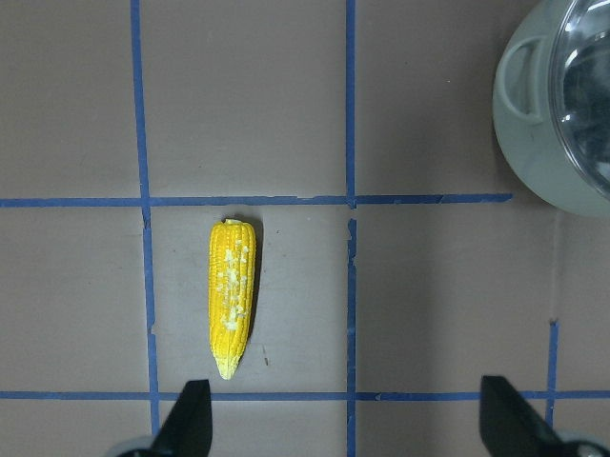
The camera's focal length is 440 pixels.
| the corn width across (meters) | 0.05 |
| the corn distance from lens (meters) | 0.48 |
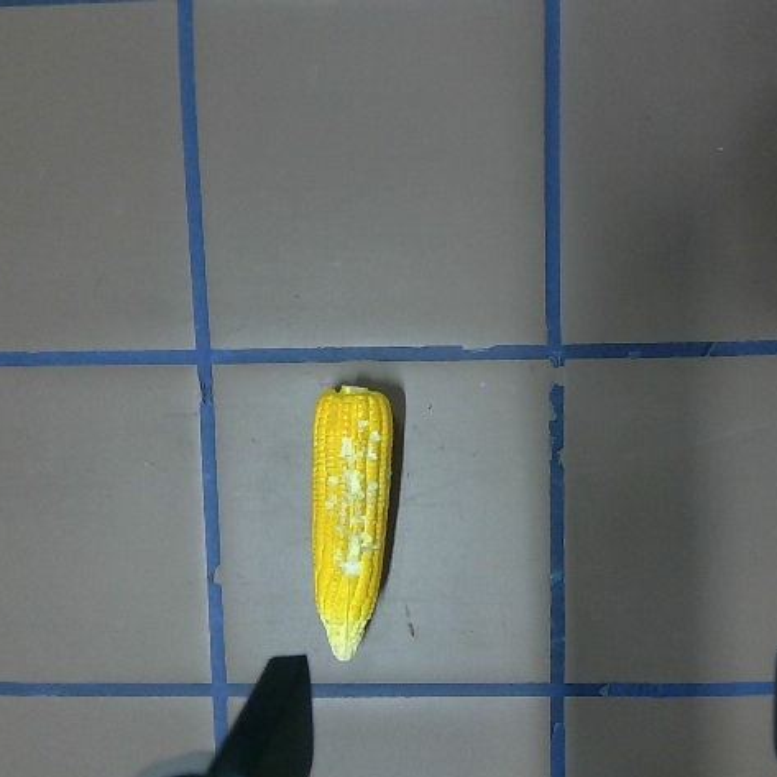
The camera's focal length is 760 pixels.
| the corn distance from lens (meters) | 0.48 |
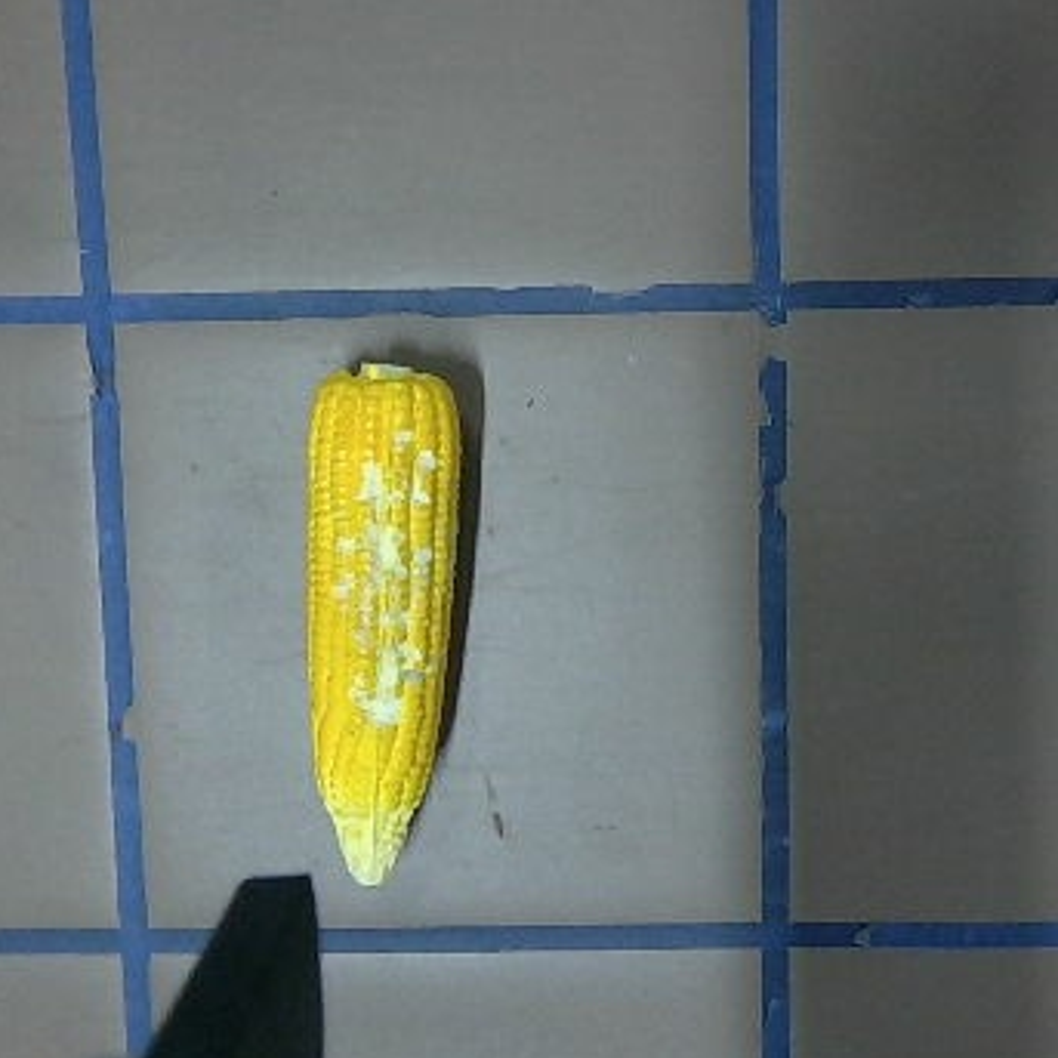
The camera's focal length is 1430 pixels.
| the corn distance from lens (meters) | 0.47 |
